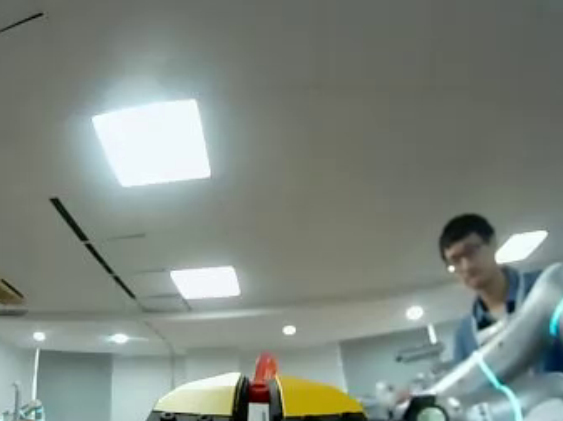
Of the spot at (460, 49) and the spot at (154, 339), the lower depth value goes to the spot at (460, 49).
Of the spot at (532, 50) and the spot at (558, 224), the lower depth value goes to the spot at (532, 50).
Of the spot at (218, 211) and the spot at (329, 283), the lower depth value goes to the spot at (218, 211).
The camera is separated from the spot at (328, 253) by 3.17 m.
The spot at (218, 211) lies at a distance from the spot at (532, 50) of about 2.37 m.
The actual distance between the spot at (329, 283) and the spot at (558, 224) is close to 3.08 m.
